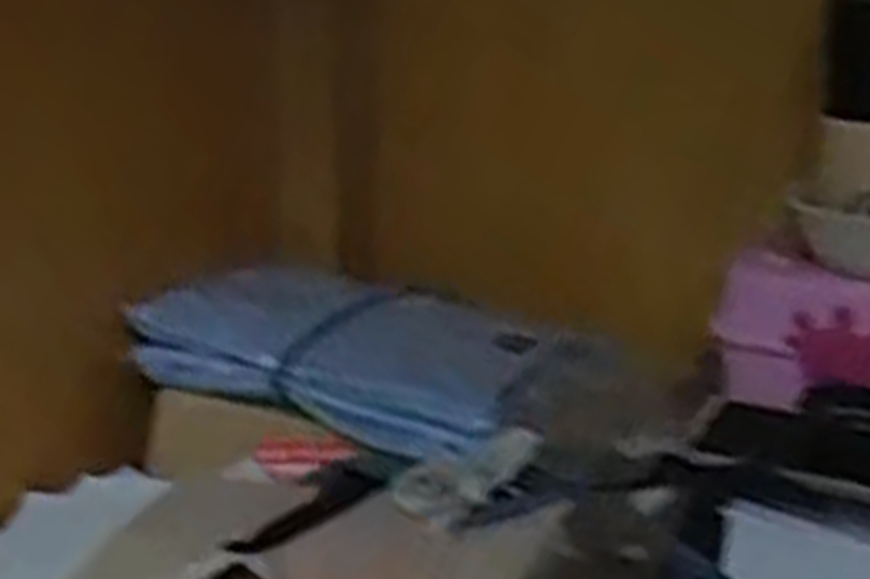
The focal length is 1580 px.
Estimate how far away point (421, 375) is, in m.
1.01
